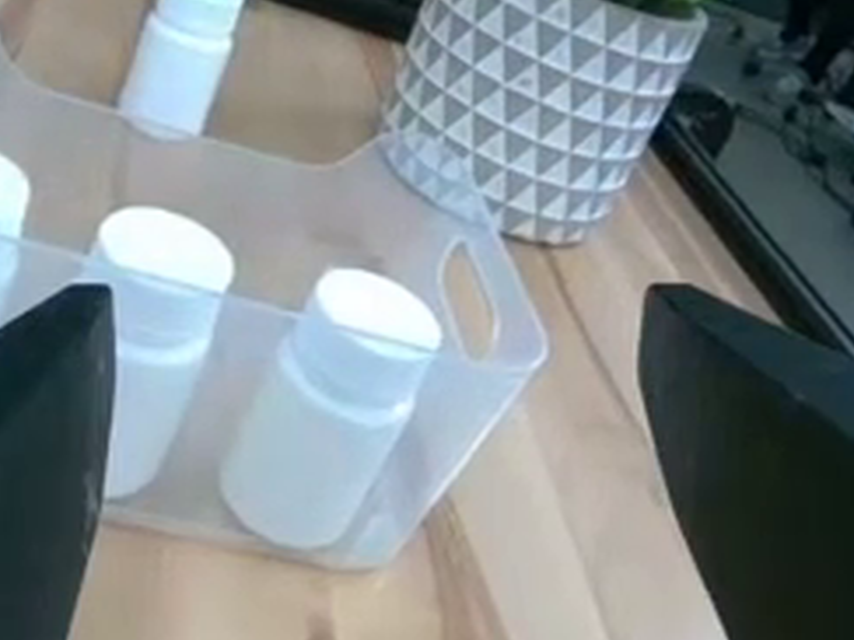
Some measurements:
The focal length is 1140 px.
Two claims: the bottle at (330, 407) is to the left of the potted plant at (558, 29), or the bottle at (330, 407) is to the right of the potted plant, from the camera's view. Which direction appears in the false claim: right or left?
right
With y measured upward from the image's bottom edge, is the y of the potted plant less than the y of the bottle at (330, 407)?
no
If the picture were flipped upside down, would the bottle at (330, 407) be below the potted plant?
no
Which sideways nudge to the potted plant is the risky one with the bottle at (330, 407) nearby, left or right from the camera's view?
left
